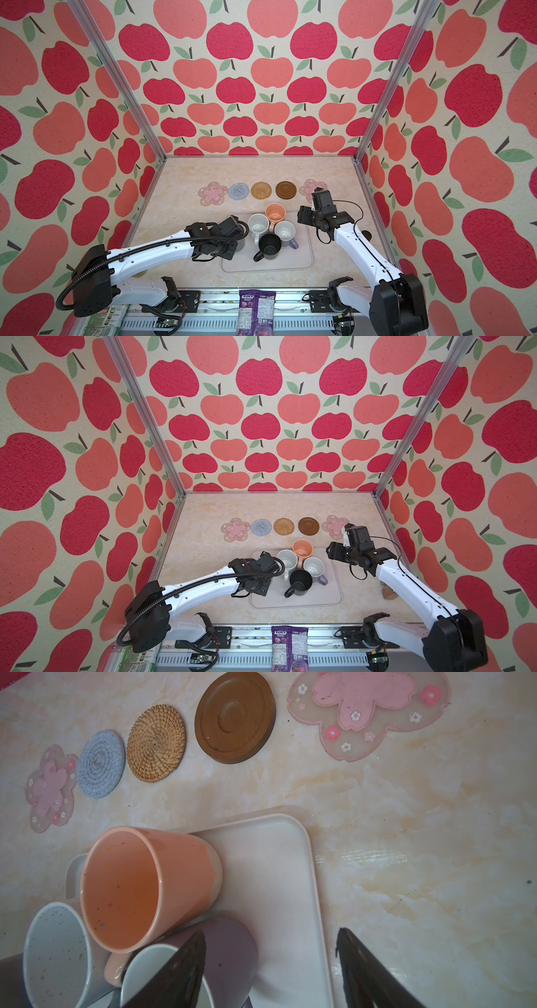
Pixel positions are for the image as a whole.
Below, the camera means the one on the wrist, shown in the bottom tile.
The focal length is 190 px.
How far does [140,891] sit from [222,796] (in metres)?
0.132

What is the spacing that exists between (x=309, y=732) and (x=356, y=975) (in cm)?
21.0

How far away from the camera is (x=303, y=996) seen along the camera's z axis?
0.185 metres

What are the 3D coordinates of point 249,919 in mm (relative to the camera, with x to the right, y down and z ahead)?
(-22, 87, 209)

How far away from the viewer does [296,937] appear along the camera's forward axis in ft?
0.630

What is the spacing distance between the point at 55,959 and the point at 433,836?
371 mm

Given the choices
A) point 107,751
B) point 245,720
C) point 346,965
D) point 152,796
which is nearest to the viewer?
point 346,965

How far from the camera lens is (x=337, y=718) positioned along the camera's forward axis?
0.203 m

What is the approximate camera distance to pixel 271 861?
0.208 metres

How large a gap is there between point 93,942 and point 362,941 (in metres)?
0.230

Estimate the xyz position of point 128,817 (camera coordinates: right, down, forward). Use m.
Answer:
(-0.211, -0.026, 0.282)

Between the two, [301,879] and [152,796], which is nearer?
[301,879]

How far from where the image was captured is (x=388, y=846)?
0.178 meters

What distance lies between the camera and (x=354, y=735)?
7.72 inches

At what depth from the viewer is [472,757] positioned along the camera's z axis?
16.6 cm

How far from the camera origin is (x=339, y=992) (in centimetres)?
17.7

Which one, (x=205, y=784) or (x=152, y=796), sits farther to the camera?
(x=152, y=796)

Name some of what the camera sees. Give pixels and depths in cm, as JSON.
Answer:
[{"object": "lavender cup", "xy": [227, 948], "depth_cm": 16.0}]
